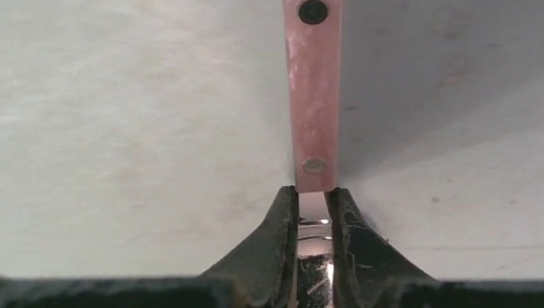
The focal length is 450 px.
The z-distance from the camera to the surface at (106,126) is 5 inches.
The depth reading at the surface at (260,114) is 5 inches.
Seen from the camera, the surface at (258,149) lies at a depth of 6 inches.
